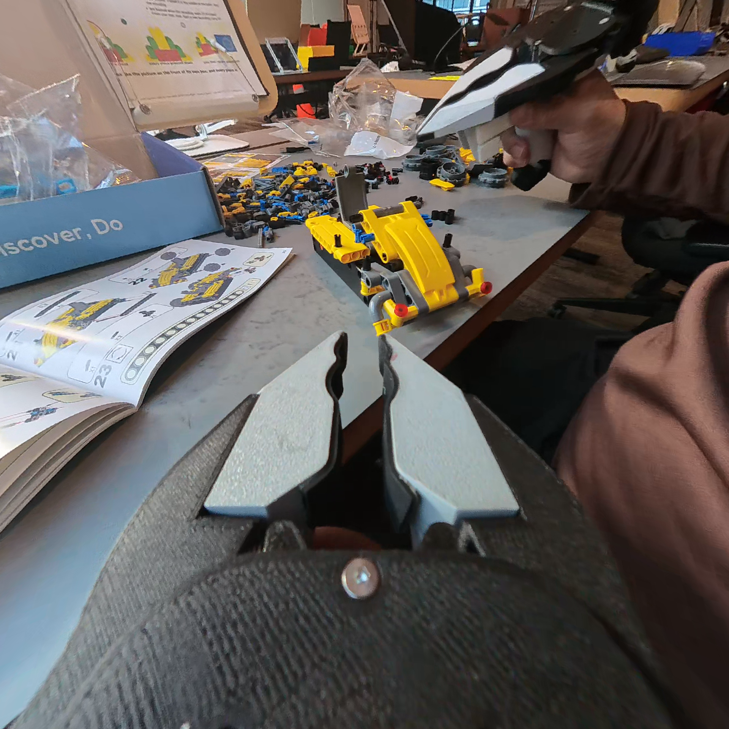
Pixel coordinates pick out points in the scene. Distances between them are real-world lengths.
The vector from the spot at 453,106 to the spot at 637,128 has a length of 16.7 cm.
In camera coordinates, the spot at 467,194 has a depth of 39.0 cm.
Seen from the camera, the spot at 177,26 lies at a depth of 47.2 cm.
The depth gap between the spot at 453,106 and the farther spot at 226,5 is 25.5 cm.
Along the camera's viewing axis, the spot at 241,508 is 6.4 cm out.
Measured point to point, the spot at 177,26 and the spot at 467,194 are 52.5 cm apart.
